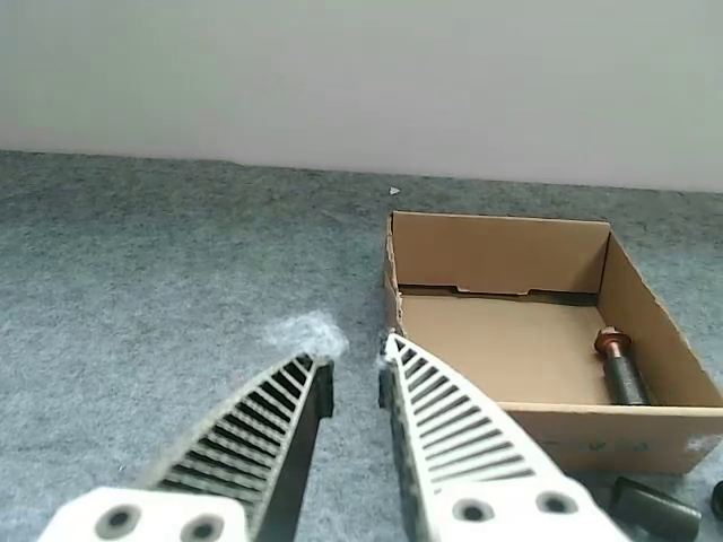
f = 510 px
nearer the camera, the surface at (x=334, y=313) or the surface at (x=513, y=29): surface at (x=334, y=313)
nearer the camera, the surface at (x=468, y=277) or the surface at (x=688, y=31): surface at (x=468, y=277)
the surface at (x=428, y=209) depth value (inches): 17.4
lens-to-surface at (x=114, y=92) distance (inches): 17.3
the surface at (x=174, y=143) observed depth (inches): 18.5
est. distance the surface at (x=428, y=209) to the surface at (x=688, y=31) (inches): 10.0
